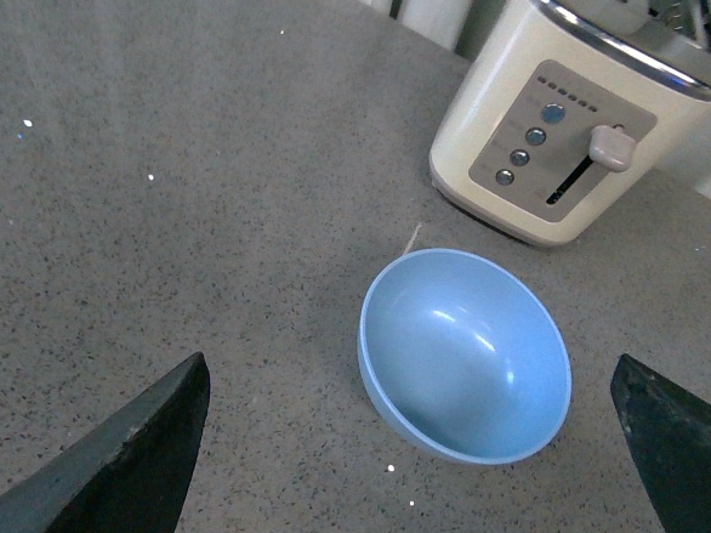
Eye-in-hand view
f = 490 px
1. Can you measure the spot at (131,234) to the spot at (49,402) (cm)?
13.2 centimeters
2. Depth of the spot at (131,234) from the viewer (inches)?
13.9 inches
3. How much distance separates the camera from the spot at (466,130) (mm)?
372 millimeters
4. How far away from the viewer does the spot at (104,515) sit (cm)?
6.6 centimeters
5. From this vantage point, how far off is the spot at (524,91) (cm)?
32.8 centimeters
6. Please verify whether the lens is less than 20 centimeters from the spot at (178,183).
No
